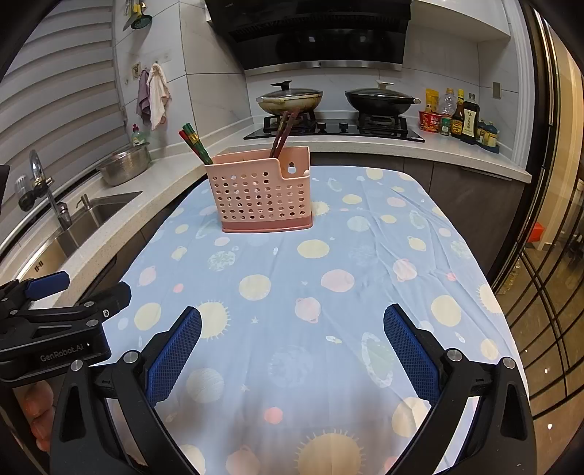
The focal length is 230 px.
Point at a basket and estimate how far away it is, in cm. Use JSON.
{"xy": [260, 193], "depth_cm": 39.1}
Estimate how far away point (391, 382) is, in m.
0.200
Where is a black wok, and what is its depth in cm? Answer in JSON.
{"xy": [380, 101], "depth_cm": 74.7}
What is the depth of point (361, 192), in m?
0.534
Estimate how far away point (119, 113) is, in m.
0.758
